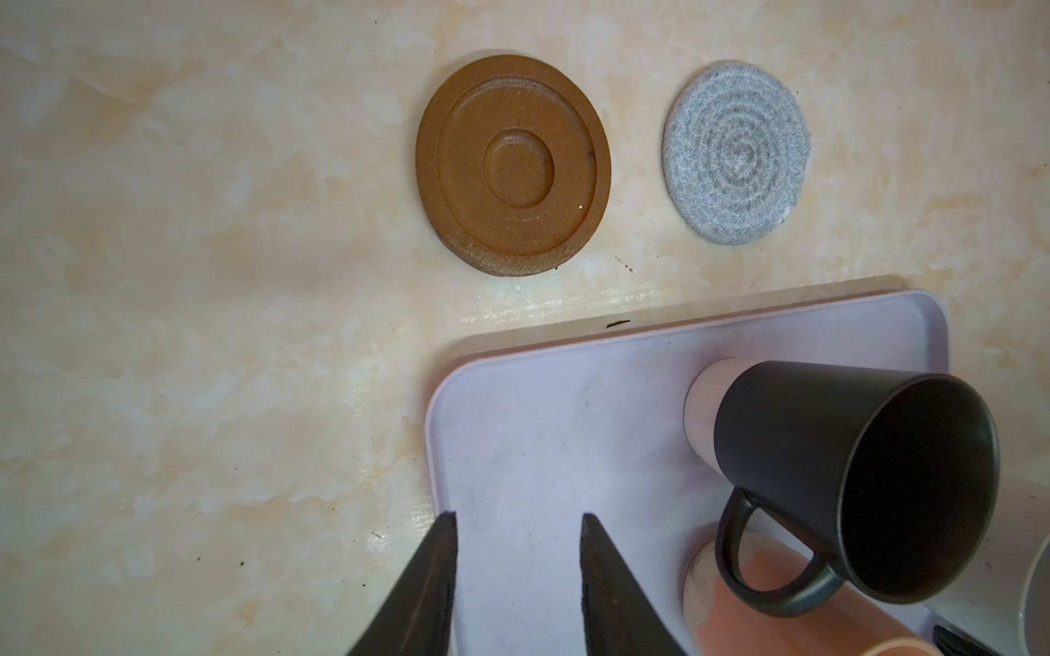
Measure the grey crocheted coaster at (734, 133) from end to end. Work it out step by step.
Actual size ≈ 10.8 cm
Opposite edges: (713, 241), (755, 66)
Apparent size = √((755 - 713)² + (241 - 66)²) = 180 px
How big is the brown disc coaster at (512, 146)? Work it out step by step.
Actual size ≈ 10.8 cm
Opposite edges: (419, 188), (606, 141)
Apparent size = √((606 - 419)² + (188 - 141)²) = 193 px
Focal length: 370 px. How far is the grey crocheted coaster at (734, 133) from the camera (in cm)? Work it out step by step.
Depth = focal length × actual size / apparent size = 370 × 10.8 / 180 = 22.2 cm
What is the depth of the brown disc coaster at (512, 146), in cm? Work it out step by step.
Depth = focal length × actual size / apparent size = 370 × 10.8 / 193 = 20.7 cm
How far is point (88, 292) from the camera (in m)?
0.17
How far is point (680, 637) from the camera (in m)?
0.25
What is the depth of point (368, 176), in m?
0.19
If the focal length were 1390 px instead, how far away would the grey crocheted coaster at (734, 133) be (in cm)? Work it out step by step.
Depth = focal length × actual size / apparent size = 1390 × 10.8 / 180 = 83.4 cm
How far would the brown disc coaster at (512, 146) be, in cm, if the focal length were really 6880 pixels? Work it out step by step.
Depth = focal length × actual size / apparent size = 6880 × 10.8 / 193 = 385.0 cm
